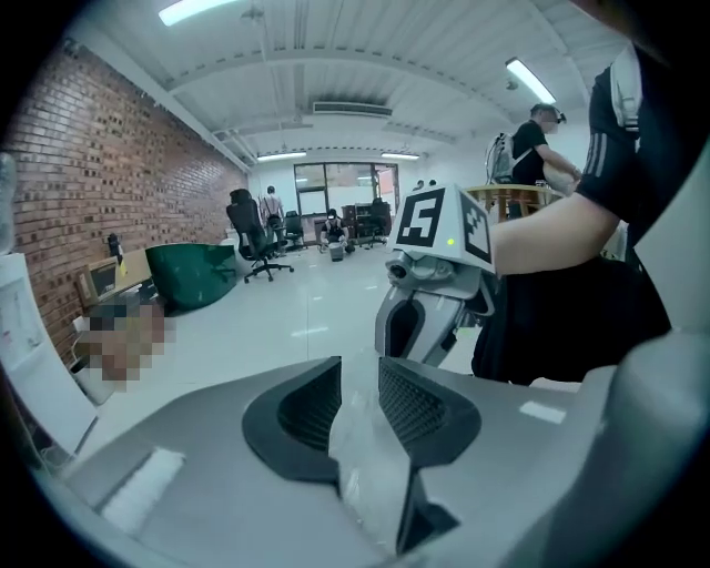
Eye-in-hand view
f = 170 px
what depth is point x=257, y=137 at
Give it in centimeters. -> about 255.1 centimeters
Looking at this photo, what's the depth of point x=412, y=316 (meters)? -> about 0.176 meters
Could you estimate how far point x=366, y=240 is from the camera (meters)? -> about 4.078 meters
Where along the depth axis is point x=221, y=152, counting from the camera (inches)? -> about 89.8 inches
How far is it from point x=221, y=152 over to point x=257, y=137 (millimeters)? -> about 818 millimeters
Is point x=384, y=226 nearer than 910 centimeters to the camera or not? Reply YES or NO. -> YES
